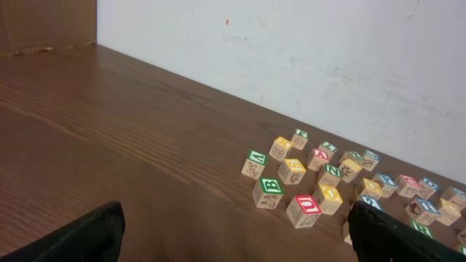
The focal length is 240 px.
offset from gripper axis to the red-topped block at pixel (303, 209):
Right: 9 centimetres, down: 15 centimetres
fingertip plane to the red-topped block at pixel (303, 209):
16 centimetres
